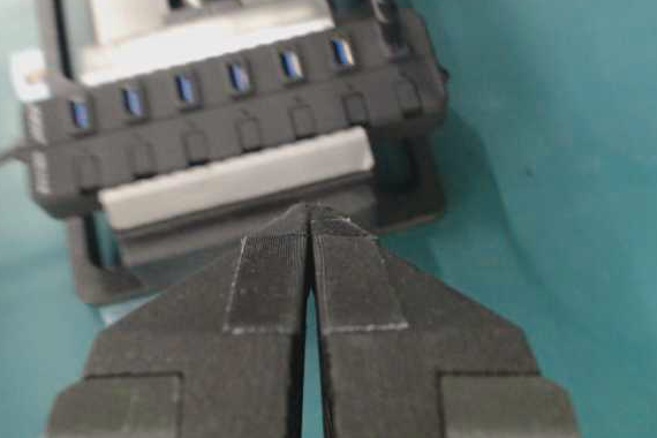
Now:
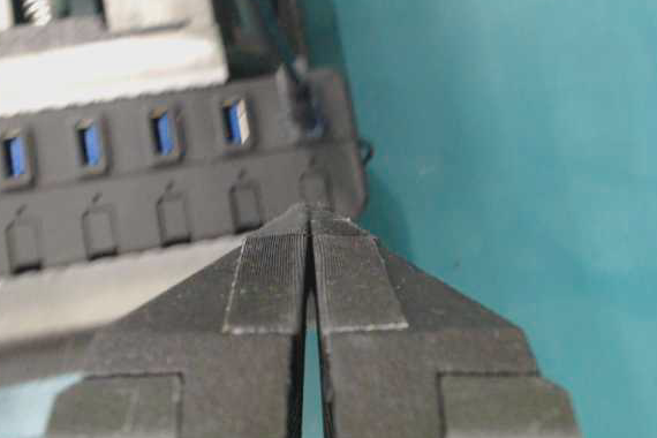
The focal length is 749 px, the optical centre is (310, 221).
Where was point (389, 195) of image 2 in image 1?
[466, 124]
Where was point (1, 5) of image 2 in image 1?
[162, 5]
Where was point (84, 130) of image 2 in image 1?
[232, 66]
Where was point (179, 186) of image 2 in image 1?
[304, 98]
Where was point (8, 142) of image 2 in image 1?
[180, 79]
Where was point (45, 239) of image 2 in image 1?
[210, 143]
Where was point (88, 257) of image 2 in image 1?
[240, 152]
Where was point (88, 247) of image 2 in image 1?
[241, 145]
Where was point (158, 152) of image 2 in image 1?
[287, 77]
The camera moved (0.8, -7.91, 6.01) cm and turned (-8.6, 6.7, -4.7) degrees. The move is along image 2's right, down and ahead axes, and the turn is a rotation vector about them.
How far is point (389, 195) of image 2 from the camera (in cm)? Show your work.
Same point in image 1: (466, 124)
Lens distortion: small
Corrected for the turn = (466, 124) rotated by (8.6, -6.7, 4.7) degrees = (392, 19)
Shift in y = 19 - 195 = -176 px
Pixels from centre = 19 - 221 = -202 px
Depth = (focal length * move down - pixels from centre * move ahead) / shift = (749 * (-7.91) - (-202) * 6.01) / (-176) = (-5924.59 - (-1214.02)) / (-176) = -4710.57 / (-176) = 26.8 cm
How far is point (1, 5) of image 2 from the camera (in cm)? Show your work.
Same point in image 1: (162, 5)
Lens distortion: small
Corrected for the turn = (162, 5) rotated by (8.6, -6.7, 4.7) degrees = (81, -149)
Shift in y = -149 - 5 = -154 px
Pixels from centre = -149 - 221 = -370 px
Depth = (focal length * move down - pixels from centre * move ahead) / shift = (749 * (-7.91) - (-370) * 6.01) / (-154) = (-5924.59 - (-2223.7)) / (-154) = -3700.89 / (-154) = 24.0 cm
